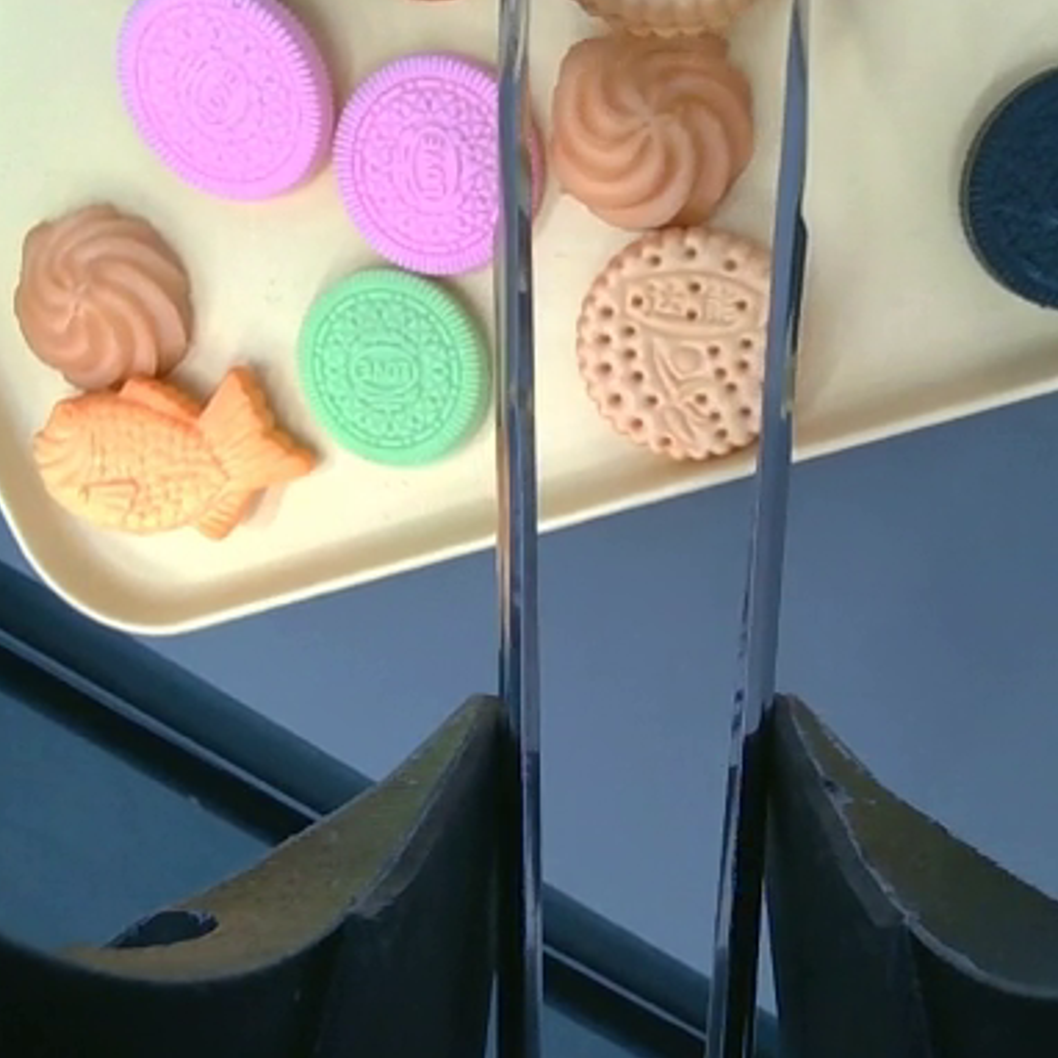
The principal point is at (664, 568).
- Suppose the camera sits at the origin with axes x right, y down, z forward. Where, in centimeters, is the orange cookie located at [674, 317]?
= (0.2, -5.2, 22.6)
